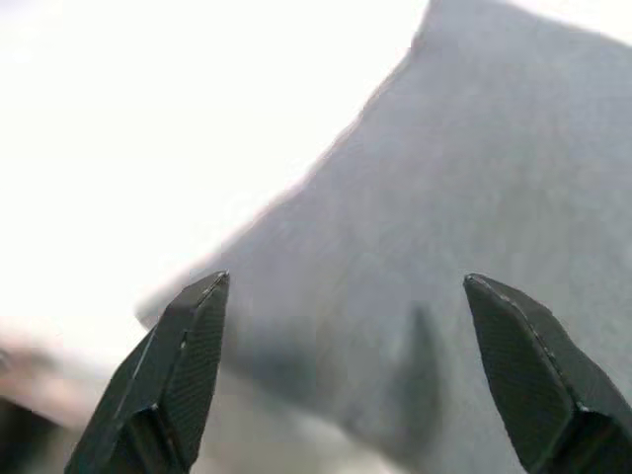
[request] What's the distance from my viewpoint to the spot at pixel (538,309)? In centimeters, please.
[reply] 8.7 cm
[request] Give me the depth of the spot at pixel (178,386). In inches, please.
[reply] 2.9 in
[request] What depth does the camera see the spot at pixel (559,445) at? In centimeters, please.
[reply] 7.1 cm
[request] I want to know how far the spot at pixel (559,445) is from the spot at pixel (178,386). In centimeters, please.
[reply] 6.9 cm
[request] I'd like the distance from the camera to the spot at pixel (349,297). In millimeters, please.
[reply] 167 mm
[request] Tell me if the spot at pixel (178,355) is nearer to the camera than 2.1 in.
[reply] no
